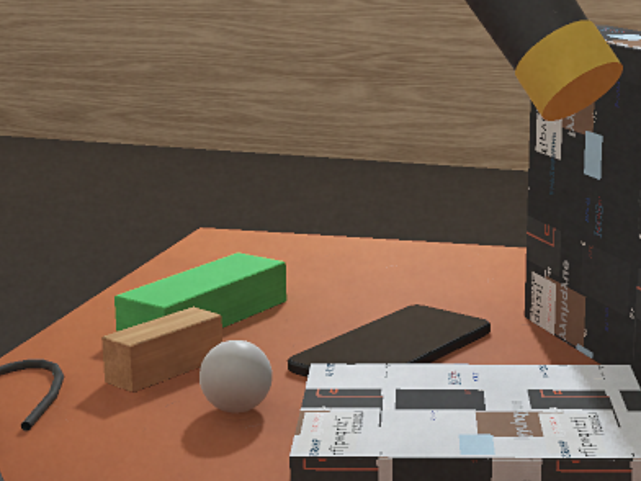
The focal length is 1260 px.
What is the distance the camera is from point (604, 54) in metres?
0.390

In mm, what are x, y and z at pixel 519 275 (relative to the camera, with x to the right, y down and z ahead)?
(159, 28, 1003)

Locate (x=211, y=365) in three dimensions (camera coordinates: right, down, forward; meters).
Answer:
(-0.063, 0.072, 0.729)

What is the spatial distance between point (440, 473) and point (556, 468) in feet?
0.193

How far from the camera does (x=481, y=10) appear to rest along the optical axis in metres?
0.408

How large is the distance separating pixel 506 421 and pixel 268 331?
0.255 meters

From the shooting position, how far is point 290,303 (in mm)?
945

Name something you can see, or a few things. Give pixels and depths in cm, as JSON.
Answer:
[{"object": "book", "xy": [476, 432], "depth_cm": 65.9}, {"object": "ball", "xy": [236, 377], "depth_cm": 72.3}, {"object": "block", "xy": [208, 288], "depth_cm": 87.8}]

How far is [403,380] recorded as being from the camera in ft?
2.407

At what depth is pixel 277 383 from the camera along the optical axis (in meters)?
0.790

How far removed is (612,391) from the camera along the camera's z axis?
2.326 ft

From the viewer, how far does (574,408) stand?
68.8 centimetres

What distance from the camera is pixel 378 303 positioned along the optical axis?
0.941 meters
